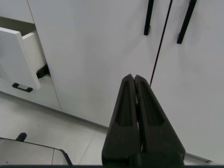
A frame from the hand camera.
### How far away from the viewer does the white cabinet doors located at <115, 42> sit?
approx. 427 mm

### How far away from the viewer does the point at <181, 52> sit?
approx. 375 mm

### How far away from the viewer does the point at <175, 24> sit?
approx. 340 mm

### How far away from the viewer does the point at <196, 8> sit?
approx. 304 mm

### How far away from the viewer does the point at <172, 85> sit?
approx. 448 mm

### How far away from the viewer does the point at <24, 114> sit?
approx. 889 mm

